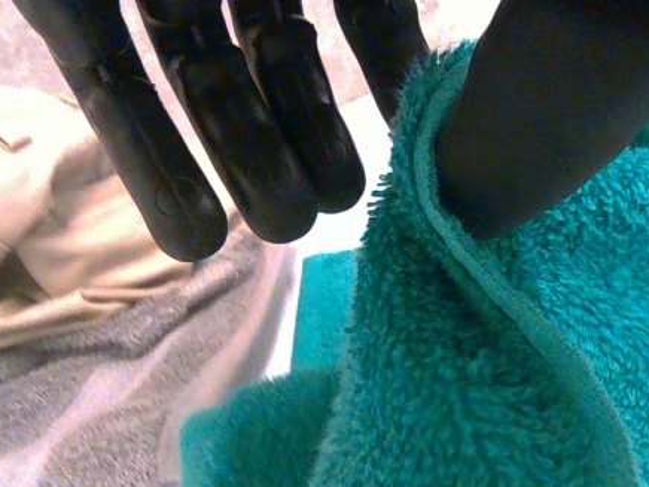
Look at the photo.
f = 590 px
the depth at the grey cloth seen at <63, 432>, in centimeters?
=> 24.6 cm
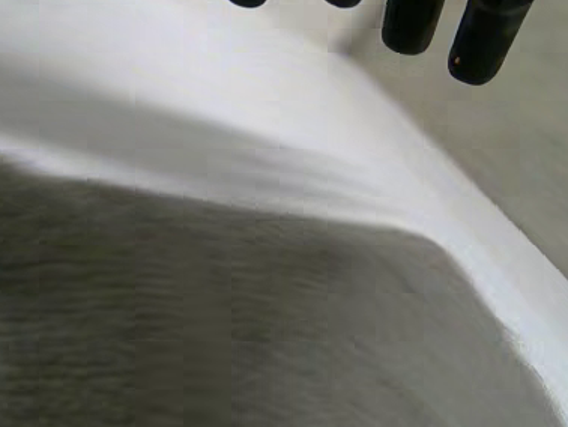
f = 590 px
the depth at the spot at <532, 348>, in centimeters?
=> 45.2 cm
